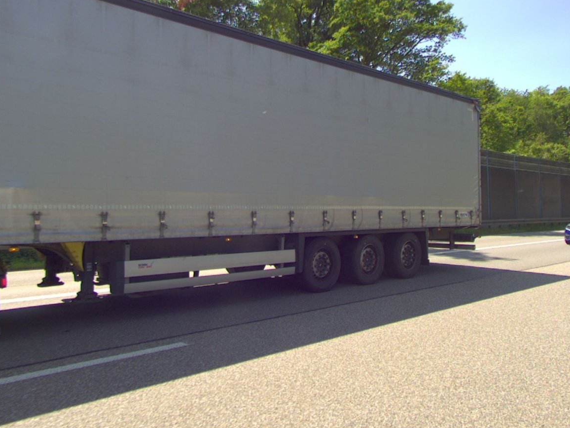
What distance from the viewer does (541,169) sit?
3697 centimetres

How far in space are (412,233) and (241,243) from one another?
4189mm

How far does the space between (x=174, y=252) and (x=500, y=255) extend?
1110cm

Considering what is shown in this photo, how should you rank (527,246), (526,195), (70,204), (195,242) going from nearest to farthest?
1. (70,204)
2. (195,242)
3. (527,246)
4. (526,195)

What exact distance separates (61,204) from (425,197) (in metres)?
7.52

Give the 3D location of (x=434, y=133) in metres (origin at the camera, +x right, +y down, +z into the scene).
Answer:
(3.23, -1.70, 10.86)

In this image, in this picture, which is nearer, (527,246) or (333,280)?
(333,280)

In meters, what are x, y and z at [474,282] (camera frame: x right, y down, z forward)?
(3.64, 1.26, 9.76)

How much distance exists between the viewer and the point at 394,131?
32.4 feet

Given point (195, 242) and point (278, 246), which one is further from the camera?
point (278, 246)

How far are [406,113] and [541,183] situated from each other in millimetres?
30967

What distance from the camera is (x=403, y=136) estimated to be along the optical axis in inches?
395

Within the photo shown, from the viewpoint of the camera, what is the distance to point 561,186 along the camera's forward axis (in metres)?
39.2

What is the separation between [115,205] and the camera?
5872 millimetres

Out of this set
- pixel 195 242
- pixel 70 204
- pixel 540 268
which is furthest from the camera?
pixel 540 268

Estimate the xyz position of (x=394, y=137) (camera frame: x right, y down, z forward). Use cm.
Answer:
(218, -147, 990)

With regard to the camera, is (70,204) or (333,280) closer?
(70,204)

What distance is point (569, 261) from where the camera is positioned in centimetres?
1367

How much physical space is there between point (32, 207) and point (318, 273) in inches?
188

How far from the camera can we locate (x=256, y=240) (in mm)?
8195

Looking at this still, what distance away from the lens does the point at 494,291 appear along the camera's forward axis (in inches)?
346

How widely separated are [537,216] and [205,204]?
3485 cm

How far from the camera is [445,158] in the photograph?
1116 cm
